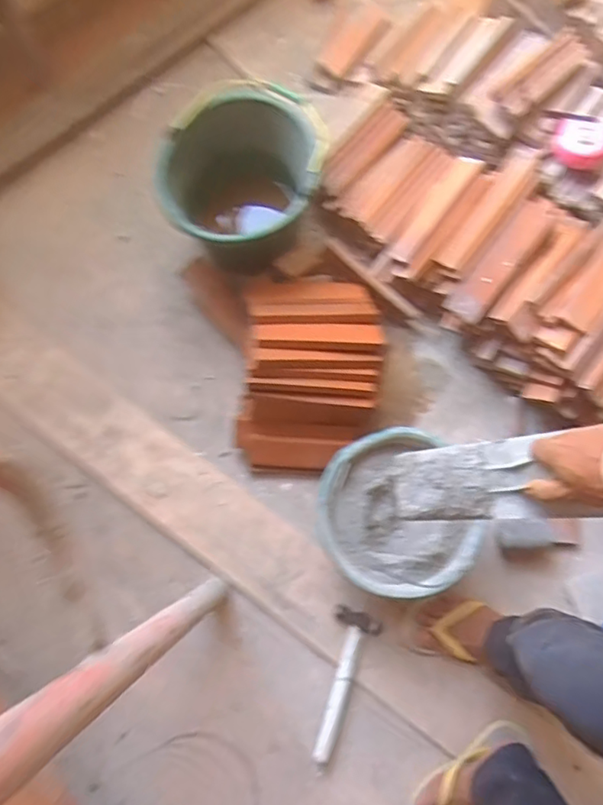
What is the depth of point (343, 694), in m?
0.97
